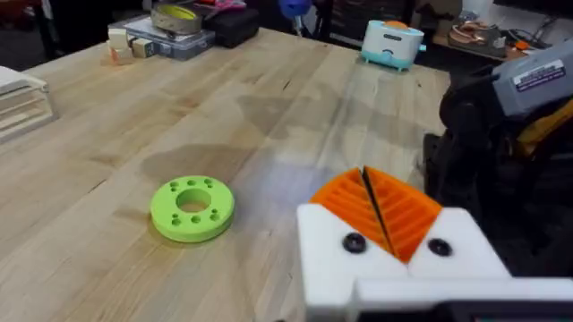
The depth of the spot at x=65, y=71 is 59.3cm.
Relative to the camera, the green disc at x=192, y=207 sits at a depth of 36.9cm.
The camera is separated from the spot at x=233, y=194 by 39.9cm.
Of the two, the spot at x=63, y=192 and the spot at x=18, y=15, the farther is the spot at x=18, y=15.
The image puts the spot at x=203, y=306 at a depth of 28.6cm.
